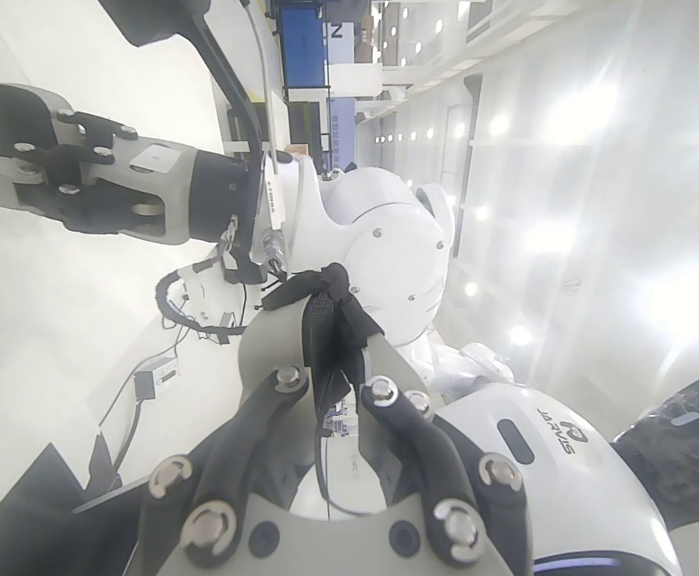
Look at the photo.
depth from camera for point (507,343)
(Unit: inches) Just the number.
184.8
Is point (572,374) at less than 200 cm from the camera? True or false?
false
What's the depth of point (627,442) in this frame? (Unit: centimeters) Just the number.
52.5
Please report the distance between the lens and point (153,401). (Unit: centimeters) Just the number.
156.5
